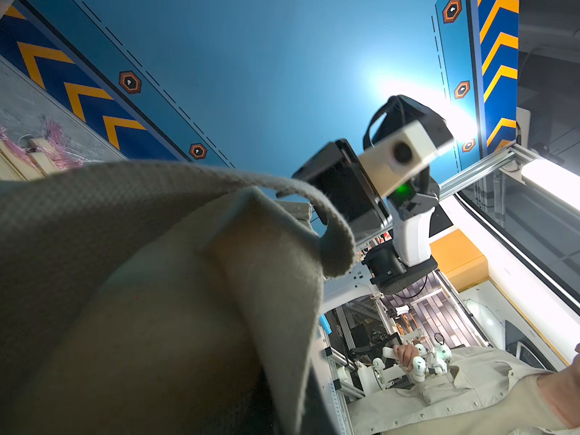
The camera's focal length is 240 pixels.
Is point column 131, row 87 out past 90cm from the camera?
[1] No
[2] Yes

[1]

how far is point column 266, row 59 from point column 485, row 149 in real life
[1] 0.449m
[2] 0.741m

[2]

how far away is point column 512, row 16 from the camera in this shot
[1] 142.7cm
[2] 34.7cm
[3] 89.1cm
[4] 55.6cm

[4]

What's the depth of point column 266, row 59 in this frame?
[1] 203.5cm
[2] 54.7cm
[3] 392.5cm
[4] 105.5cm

[2]

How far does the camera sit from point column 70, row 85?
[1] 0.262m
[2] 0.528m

[2]

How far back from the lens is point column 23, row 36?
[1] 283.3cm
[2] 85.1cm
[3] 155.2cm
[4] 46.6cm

[4]

